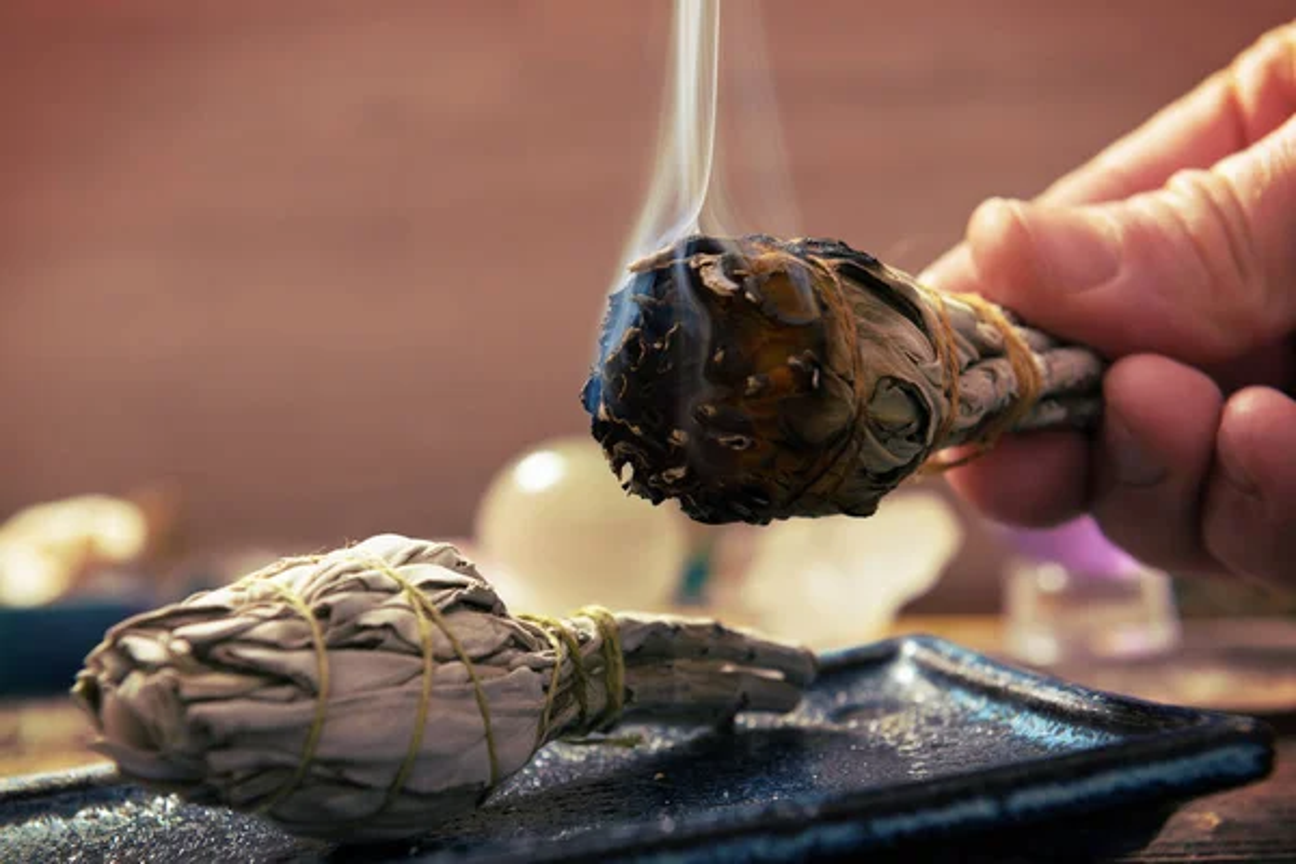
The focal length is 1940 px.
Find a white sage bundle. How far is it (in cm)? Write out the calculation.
Location: (392, 685)
Opposite edges: (87, 705), (813, 666)
Apparent size = sqrt((813 - 87)**2 + (705 - 666)**2) = 727 px
Actual size ~ 10.0 cm
Distance from the camera = focal length * actual size / apparent size = 1940 * 10.0 / 727 = 26.7 cm
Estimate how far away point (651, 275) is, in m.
0.27
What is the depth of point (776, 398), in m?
0.27
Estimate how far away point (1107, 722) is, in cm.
29.6
